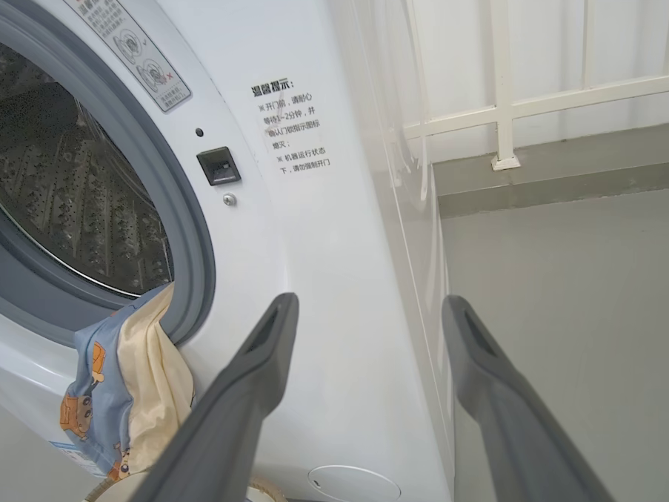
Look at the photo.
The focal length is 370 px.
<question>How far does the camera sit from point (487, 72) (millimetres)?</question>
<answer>846 millimetres.</answer>
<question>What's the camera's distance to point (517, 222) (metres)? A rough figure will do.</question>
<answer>0.88 metres.</answer>
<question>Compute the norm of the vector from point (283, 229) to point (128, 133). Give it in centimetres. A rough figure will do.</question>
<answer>11 centimetres.</answer>
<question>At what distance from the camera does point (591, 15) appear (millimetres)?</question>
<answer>736 millimetres.</answer>
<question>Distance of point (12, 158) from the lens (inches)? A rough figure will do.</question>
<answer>18 inches.</answer>
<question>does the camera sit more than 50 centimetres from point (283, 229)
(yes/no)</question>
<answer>No.</answer>
